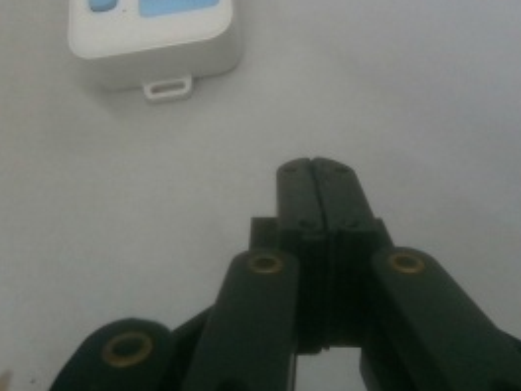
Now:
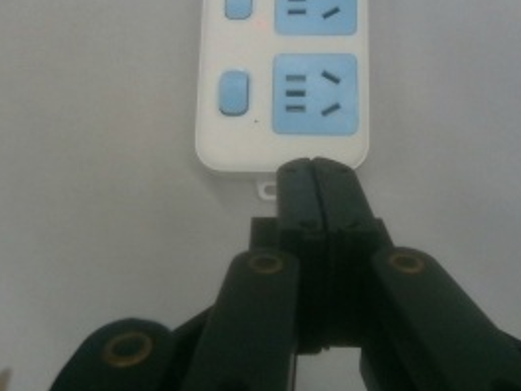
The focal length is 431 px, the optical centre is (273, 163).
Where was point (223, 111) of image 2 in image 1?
[94, 9]
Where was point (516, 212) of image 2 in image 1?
[400, 72]
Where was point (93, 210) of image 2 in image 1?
out of view
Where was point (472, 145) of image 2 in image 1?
[348, 22]
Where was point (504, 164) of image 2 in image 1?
[381, 34]
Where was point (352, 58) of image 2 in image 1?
out of view
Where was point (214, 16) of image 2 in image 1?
out of view
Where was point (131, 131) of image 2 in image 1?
[23, 66]
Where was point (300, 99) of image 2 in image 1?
out of view
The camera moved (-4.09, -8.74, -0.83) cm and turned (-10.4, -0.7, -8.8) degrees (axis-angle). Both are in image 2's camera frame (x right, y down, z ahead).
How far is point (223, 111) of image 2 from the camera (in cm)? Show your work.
In image 1: (94, 9)
Lens distortion: small
Corrected for the turn = (94, 9) rotated by (10.4, 0.7, 8.8) degrees = (118, -114)
Disparity in y = -114 - 111 = -225 px
Pixels from centre = -114 - 163 = -277 px
Depth = (focal length * move down - pixels from centre * move ahead) / disparity = (431 * (-8.74) - (-277) * (-0.83)) / (-225) = (-3766.94 - 229.91) / (-225) = -3996.85 / (-225) = 17.8 cm
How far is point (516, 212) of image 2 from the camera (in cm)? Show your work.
In image 1: (400, 72)
Lens distortion: small
Corrected for the turn = (400, 72) rotated by (10.4, 0.7, 8.8) degrees = (432, 9)
Disparity in y = 9 - 212 = -203 px
Pixels from centre = 9 - 163 = -154 px
Depth = (focal length * move down - pixels from centre * move ahead) / disparity = (431 * (-8.74) - (-154) * (-0.83)) / (-203) = (-3766.94 - 127.82) / (-203) = -3894.76 / (-203) = 19.2 cm
